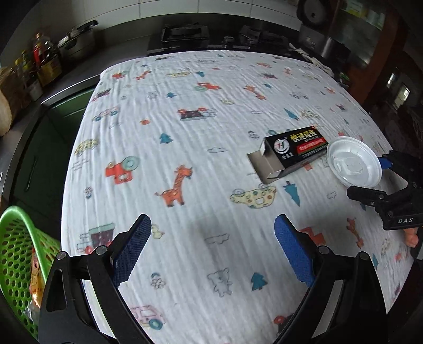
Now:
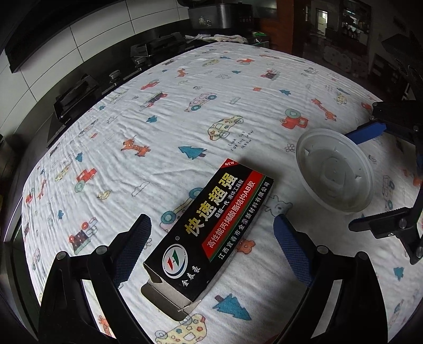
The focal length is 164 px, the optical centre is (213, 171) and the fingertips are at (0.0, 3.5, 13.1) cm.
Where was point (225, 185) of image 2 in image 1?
[310, 133]
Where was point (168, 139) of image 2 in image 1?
[278, 101]
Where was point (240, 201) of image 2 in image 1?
[316, 142]
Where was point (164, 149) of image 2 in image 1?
[275, 104]
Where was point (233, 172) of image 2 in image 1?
[314, 131]
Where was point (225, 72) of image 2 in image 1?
[316, 89]
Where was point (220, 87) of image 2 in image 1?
[311, 95]
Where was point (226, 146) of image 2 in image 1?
[309, 123]
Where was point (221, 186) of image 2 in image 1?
[309, 132]
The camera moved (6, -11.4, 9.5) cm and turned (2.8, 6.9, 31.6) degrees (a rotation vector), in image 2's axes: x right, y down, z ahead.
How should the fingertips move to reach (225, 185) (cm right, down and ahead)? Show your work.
In image 1: (310, 133)
Lens distortion: too large to triangulate
Depth by eye ≈ 12.2 cm
Right of the camera = (x - centre x) · depth / focal length = (225 - 213) · 12.2 / 164 = 0.9 cm
Down from the camera = (y - centre y) · depth / focal length = (185 - 171) · 12.2 / 164 = 1.0 cm
From the fingertips = (right, down, depth) - fingertips = (0.9, 1.0, 12.2) - (0.0, 3.5, 13.1) = (0.9, -2.5, -0.9) cm
Would the fingertips close on that exact spot? no
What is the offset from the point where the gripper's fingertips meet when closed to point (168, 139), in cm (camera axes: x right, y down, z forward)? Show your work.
In image 1: (278, 101)
Lens distortion: too large to triangulate
Depth by eye ≈ 18.5 cm
Right of the camera ≈ -5.2 cm
Down from the camera ≈ -3.7 cm
From the fingertips = (right, down, depth) - fingertips = (-5.2, -3.7, 18.5) - (0.0, 3.5, 13.1) = (-5.2, -7.2, 5.4) cm
Would the fingertips close on that exact spot? no
